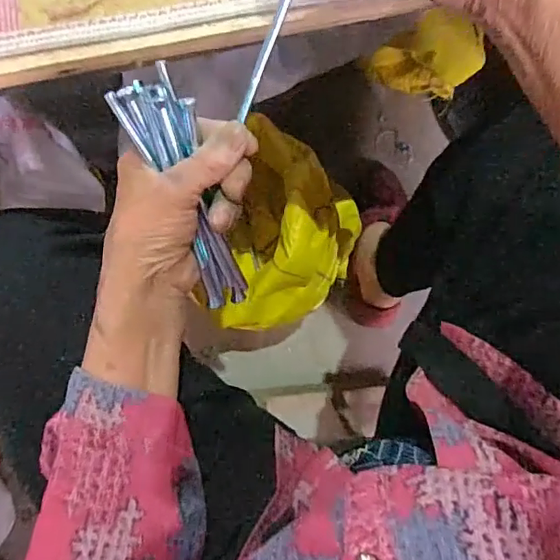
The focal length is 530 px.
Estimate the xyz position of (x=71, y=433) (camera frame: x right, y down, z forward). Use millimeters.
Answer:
(-121, 84, 313)

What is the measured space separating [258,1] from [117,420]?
0.28 meters

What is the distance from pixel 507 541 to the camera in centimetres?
27.6

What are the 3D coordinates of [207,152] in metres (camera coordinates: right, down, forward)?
(-0.044, -0.077, 0.301)

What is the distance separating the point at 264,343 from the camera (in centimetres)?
83.7

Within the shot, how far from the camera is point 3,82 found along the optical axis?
0.32 m

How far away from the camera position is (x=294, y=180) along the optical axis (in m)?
0.61

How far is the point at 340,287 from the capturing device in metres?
0.82

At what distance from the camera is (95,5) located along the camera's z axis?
0.32 m

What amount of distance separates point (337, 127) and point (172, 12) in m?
0.56

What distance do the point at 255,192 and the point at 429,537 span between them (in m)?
0.58

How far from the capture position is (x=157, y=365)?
32.8 centimetres

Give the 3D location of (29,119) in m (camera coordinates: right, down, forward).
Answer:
(-0.282, -0.183, 0.553)

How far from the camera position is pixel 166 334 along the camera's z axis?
327 mm

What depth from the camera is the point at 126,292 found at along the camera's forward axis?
299 mm
